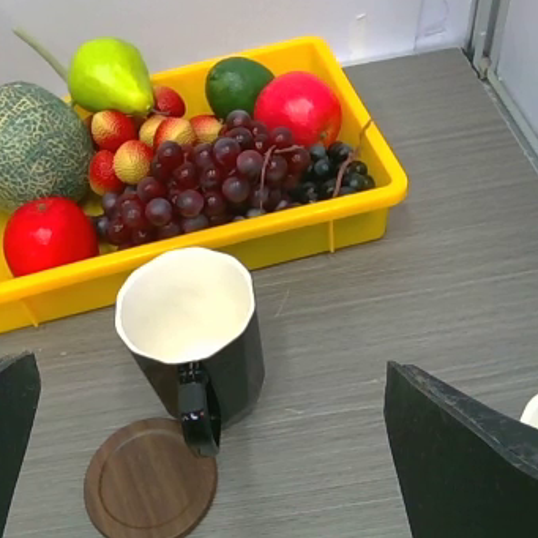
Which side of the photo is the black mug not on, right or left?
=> right
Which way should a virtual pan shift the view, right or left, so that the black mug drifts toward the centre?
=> left
